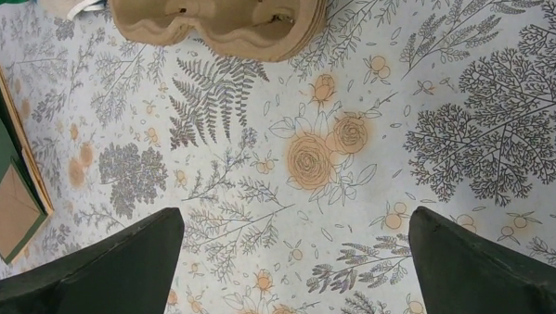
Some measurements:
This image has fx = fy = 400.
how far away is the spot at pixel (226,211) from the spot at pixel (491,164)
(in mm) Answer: 226 mm or so.
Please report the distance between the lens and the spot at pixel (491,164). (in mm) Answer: It's roughly 229 mm from the lens.
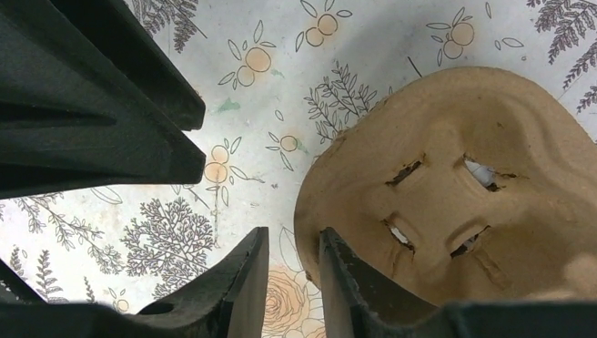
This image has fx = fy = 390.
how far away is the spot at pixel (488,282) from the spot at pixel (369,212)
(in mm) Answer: 57 mm or so.
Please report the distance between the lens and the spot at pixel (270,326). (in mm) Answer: It's roughly 217 mm from the lens.
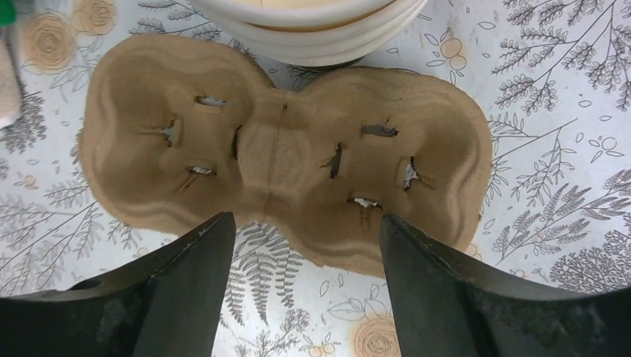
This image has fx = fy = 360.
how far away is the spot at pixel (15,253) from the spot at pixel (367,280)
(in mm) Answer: 268 mm or so.
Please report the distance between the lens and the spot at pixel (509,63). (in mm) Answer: It's roughly 219 mm from the lens.
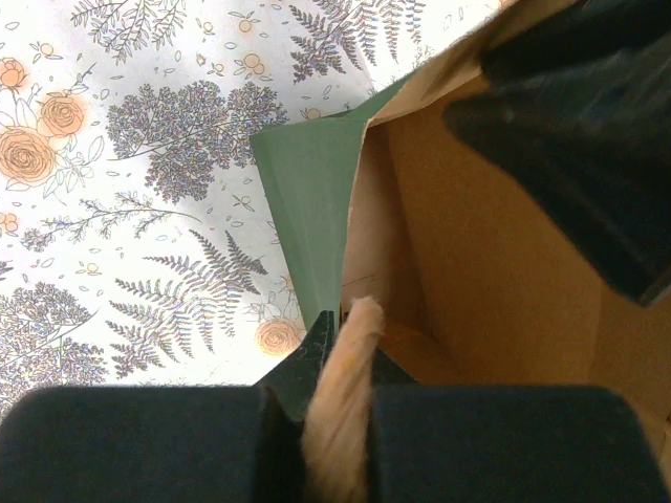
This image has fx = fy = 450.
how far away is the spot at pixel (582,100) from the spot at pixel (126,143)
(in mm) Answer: 332 mm or so.
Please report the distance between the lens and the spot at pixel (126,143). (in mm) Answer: It's roughly 341 mm from the lens.
